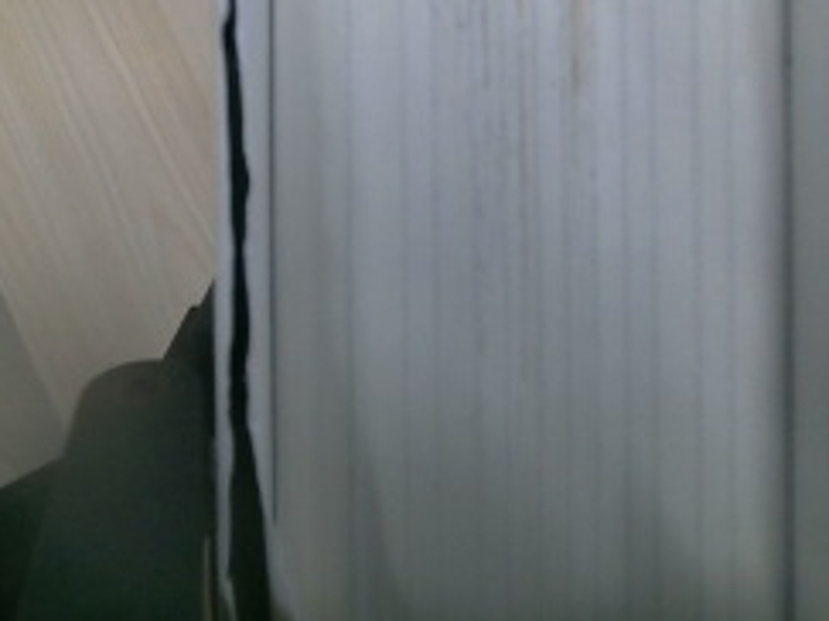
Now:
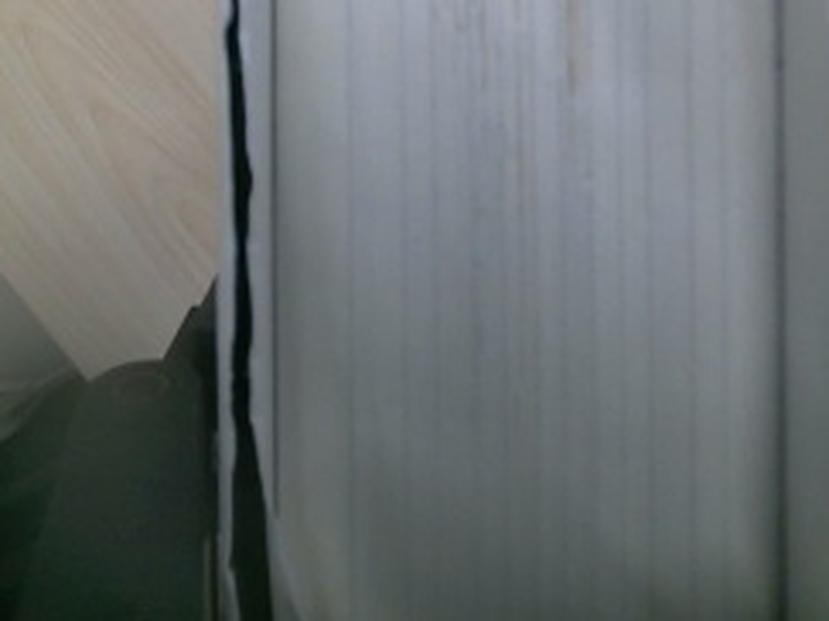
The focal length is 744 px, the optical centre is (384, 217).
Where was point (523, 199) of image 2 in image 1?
moved
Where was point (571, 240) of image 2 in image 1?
moved
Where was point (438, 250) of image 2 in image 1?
moved
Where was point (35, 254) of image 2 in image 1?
hidden
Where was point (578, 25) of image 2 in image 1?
moved
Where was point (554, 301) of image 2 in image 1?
moved
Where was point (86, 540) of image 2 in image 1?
on the gripper
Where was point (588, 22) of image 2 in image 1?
moved
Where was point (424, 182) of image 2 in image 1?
moved
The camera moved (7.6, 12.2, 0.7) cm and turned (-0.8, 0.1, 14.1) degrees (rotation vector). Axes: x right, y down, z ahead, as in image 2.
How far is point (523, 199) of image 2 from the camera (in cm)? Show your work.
Match in image 1: it moved, so can't triangulate
Estimated depth ≈ 6.3 cm
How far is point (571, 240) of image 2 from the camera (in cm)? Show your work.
Match in image 1: it moved, so can't triangulate
Estimated depth ≈ 6.3 cm
